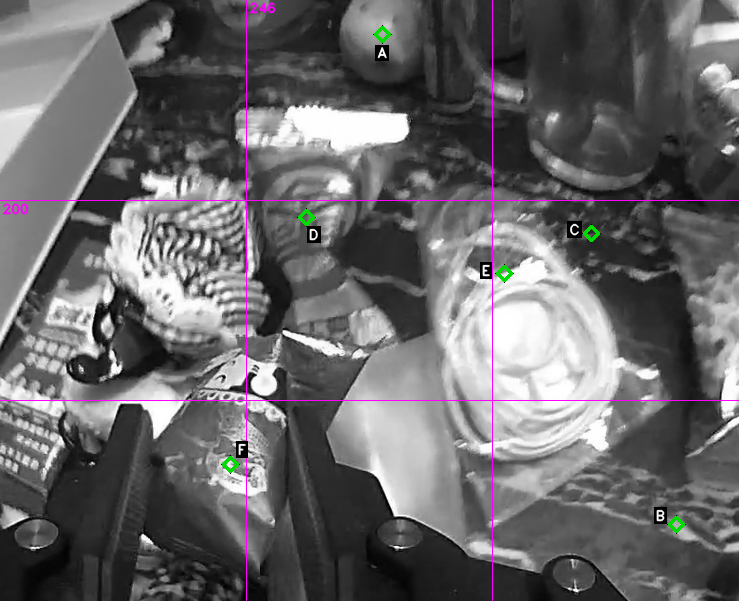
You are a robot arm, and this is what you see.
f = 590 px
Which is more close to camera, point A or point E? point E
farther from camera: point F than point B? no
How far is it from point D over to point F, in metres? 0.106 m
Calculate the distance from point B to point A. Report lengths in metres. 0.270 m
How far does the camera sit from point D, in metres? 0.194 m
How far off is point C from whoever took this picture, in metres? 0.255 m
